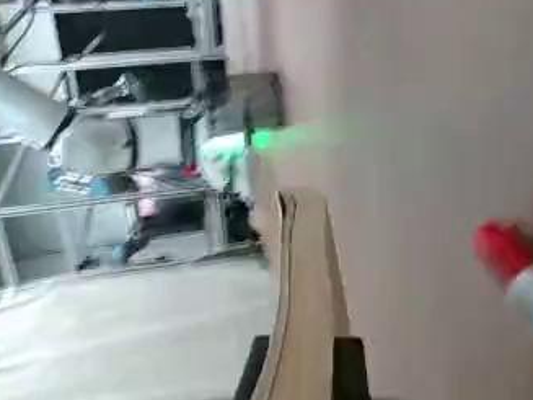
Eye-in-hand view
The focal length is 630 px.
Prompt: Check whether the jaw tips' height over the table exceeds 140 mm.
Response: No.

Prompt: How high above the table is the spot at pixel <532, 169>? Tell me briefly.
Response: Its height is 0 mm.

